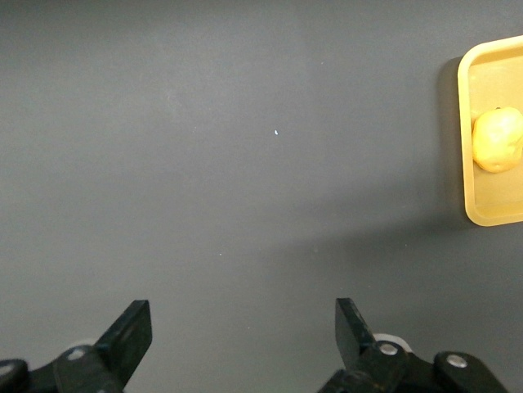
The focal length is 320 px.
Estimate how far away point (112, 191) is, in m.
0.521
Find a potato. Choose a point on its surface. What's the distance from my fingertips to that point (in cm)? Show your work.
Where the fingertips would meet: at (244, 320), depth ≈ 16.4 cm
Potato: at (497, 139), depth ≈ 43.4 cm
Forward = object depth - fingertip depth = 43.4 - 16.4 = 27.0 cm
Right of the fingertips ≈ 33.3 cm
Down from the fingertips ≈ -14.6 cm
Distance = √(forward² + right² + down²) = √(27.0² + 33.3² + (-14.6)²) = 45.3 cm
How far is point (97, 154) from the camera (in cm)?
51.0
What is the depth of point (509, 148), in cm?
43.3
